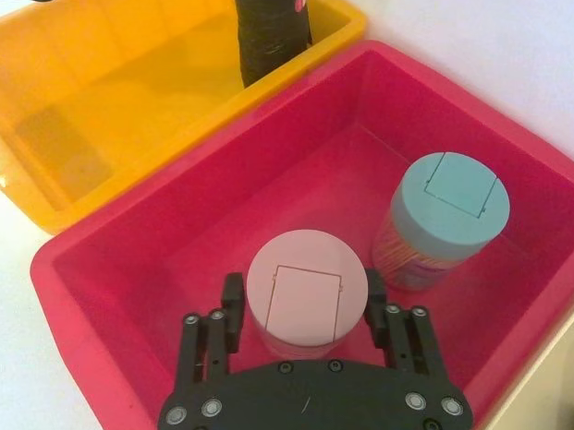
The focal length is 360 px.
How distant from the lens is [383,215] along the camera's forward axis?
253 mm

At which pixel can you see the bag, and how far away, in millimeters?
[269, 28], 224 millimeters

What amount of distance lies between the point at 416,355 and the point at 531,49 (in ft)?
0.59

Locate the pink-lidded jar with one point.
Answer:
[306, 304]

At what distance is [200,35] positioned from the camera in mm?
342

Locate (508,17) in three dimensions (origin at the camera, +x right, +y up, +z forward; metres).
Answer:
(0.121, 0.109, 0.197)

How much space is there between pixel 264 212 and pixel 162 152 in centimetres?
8.4

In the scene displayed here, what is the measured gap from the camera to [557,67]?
192 mm

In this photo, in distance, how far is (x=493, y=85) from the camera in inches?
8.71

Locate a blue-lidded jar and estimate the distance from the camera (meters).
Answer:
(444, 221), 0.160 meters

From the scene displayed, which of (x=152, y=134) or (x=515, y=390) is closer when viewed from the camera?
(x=515, y=390)

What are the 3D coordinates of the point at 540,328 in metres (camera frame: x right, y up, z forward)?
(0.105, -0.047, 0.148)

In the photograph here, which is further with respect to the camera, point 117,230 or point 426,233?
point 117,230

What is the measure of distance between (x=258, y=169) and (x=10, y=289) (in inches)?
6.98

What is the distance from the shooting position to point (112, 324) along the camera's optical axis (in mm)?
185

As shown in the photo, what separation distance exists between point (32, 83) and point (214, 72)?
0.464 ft

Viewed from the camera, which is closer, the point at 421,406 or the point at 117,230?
the point at 421,406

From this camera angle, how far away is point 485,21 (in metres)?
0.21

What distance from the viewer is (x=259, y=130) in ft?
0.70

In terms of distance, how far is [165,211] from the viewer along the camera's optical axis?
20.4cm
